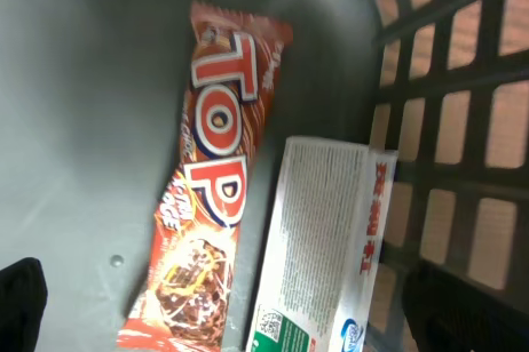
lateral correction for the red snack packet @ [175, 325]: Left.
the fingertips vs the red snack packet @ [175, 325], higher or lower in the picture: Higher.
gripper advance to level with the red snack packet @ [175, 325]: 6 centimeters.
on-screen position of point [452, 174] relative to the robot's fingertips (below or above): Above.
